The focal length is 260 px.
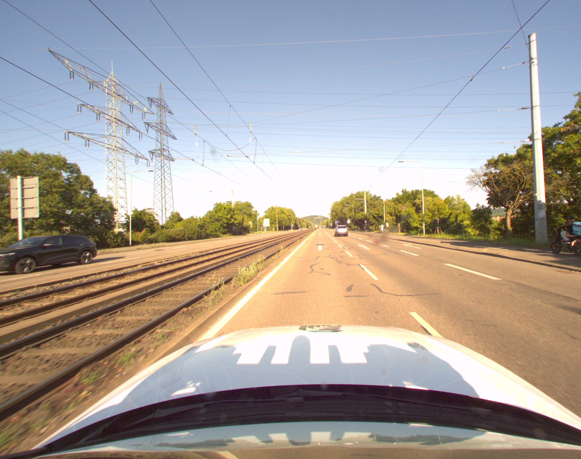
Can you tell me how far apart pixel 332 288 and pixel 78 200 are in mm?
34361

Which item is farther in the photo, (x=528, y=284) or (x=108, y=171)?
(x=108, y=171)

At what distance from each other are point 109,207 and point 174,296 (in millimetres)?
36612

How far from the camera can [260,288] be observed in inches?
262

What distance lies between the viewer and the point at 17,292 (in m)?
7.81

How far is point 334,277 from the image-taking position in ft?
24.9

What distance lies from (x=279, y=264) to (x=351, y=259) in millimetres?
3366

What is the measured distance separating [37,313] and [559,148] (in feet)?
73.5

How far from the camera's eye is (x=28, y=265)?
1306cm

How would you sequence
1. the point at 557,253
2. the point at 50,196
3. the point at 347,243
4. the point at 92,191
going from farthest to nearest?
the point at 92,191
the point at 50,196
the point at 347,243
the point at 557,253

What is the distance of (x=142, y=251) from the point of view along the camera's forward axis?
23749 millimetres

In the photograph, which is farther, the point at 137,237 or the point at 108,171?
the point at 108,171

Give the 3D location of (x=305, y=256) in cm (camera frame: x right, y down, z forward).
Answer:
(86, 136, 1311)

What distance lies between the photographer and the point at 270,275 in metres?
8.35

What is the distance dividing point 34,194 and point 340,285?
2546 centimetres

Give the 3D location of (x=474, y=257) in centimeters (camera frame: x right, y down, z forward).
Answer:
(822, 124, 1085)

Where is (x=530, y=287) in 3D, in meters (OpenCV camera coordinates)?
(5.63, 1.34, 5.57)

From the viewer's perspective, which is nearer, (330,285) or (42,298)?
(330,285)

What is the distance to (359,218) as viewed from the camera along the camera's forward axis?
223 feet

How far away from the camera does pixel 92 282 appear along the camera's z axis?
359 inches

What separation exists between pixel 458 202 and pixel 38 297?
82.4 meters

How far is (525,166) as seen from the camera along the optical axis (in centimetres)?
1715

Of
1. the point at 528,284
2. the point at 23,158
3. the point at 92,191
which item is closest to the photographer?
the point at 528,284
